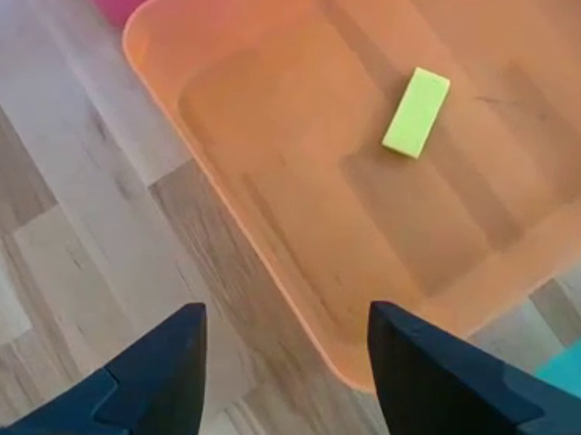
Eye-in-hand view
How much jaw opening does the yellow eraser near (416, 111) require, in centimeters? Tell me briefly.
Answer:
The yellow eraser near (416, 111) measures 2.0 centimeters across.
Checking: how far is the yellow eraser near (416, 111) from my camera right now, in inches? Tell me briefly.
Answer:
Along the camera's viewing axis, the yellow eraser near (416, 111) is 10.3 inches out.
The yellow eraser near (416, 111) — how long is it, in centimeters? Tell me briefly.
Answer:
End to end, the yellow eraser near (416, 111) spans about 4.7 centimeters.
